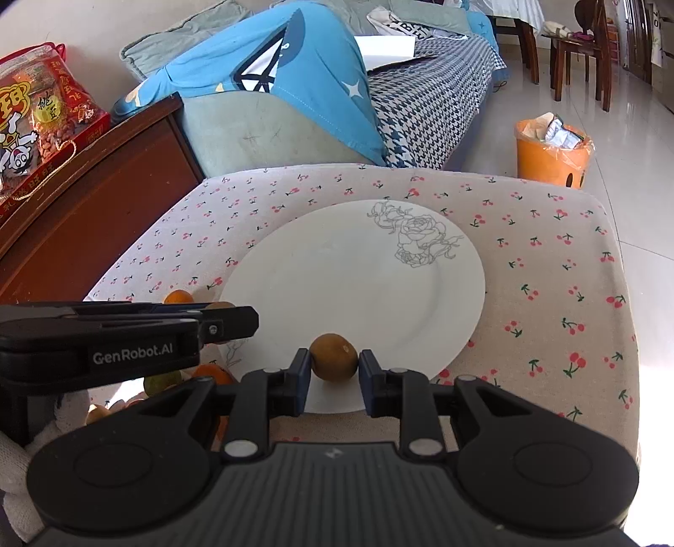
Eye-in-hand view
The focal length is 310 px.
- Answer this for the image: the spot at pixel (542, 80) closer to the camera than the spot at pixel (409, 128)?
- no
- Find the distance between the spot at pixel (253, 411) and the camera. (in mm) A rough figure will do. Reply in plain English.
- Estimated at 71mm.
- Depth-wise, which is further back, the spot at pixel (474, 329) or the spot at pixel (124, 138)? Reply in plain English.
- The spot at pixel (124, 138) is further away.
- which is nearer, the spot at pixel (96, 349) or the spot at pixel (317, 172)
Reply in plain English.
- The spot at pixel (96, 349) is the nearer one.
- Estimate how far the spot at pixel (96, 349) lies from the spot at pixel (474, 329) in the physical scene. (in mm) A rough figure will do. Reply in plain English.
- Best guess: 200mm.
